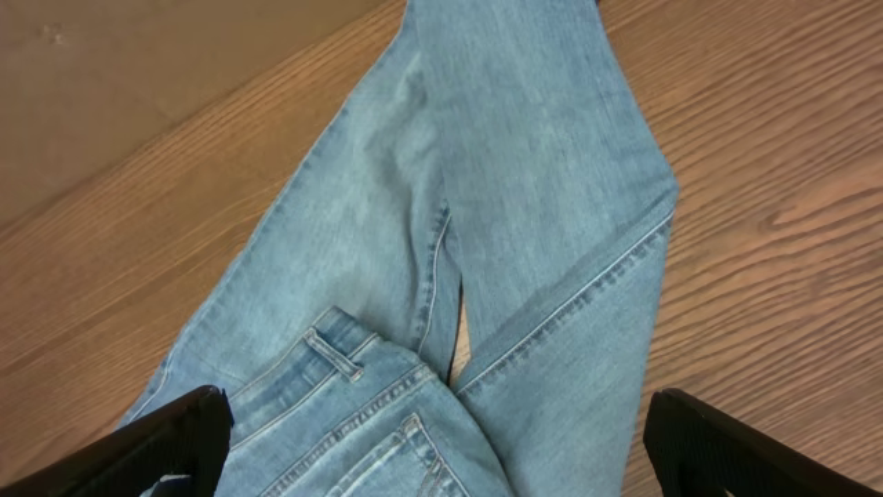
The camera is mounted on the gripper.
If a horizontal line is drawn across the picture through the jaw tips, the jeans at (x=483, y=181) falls above it.
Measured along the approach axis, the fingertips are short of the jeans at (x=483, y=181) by 0.30 meters.
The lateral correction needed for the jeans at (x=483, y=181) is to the right.
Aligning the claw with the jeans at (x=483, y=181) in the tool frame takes 0.04 meters to the right and 0.04 meters down.
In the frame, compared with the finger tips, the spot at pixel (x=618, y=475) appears lower.
